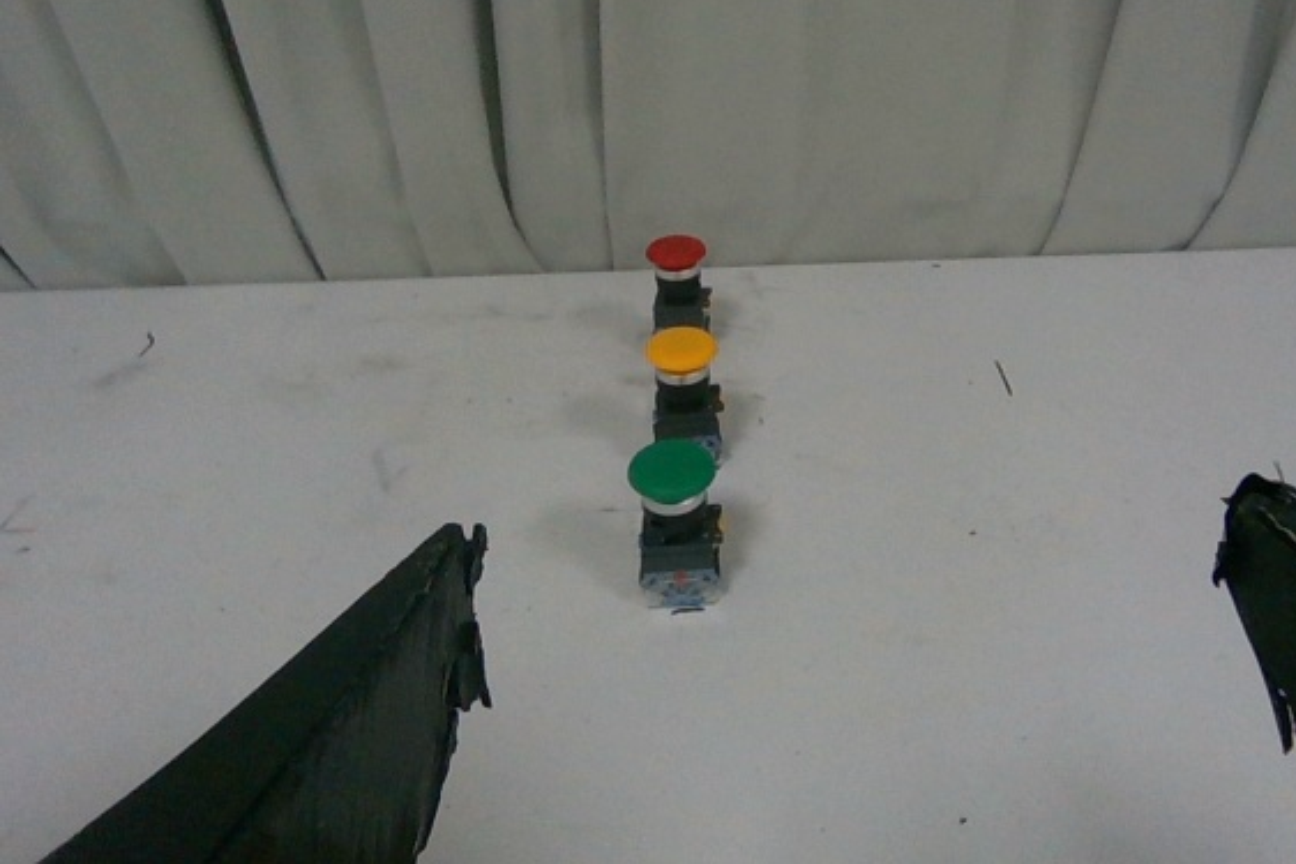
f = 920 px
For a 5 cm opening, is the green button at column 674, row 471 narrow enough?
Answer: yes
